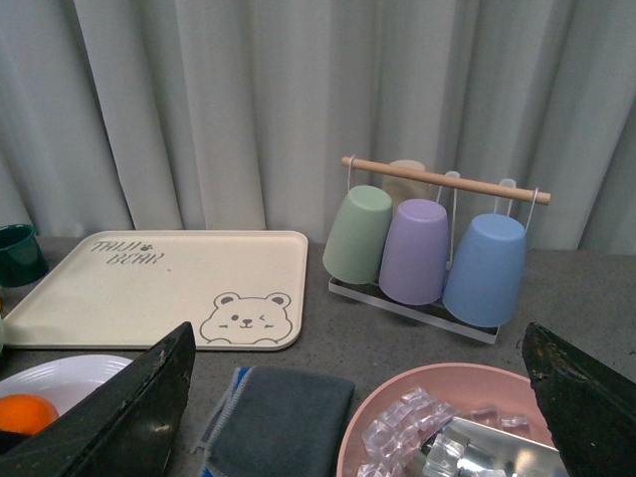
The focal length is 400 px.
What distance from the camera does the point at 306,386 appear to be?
0.407 m

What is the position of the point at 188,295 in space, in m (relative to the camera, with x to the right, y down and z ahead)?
(-0.184, 0.081, 0.566)

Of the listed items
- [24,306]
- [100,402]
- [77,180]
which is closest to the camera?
[100,402]

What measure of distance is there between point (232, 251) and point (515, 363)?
442 mm

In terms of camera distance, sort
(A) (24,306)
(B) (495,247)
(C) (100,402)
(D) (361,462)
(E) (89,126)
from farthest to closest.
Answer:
(E) (89,126) → (A) (24,306) → (B) (495,247) → (D) (361,462) → (C) (100,402)

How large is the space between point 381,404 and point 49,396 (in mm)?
348

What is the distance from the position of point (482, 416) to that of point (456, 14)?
1.551 ft

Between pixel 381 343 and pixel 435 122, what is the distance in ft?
1.069

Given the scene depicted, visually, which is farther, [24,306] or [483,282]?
[24,306]

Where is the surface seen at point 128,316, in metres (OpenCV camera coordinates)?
(-0.253, 0.105, 0.530)

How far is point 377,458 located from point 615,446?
10.13 inches

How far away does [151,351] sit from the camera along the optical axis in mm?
84

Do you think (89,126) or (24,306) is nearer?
(24,306)

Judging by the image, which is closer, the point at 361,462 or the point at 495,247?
the point at 361,462

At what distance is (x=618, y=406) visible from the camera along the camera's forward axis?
73mm

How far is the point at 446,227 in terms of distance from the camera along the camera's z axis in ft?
1.436

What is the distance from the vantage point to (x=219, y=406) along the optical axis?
0.404 metres

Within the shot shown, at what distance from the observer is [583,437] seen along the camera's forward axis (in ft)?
0.265

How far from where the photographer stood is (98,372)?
0.426m

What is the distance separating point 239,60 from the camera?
0.552 m

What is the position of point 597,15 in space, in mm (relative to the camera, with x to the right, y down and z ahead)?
(370, -296, 529)

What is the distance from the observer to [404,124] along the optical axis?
0.600 metres

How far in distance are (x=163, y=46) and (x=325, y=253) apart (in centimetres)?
37.0
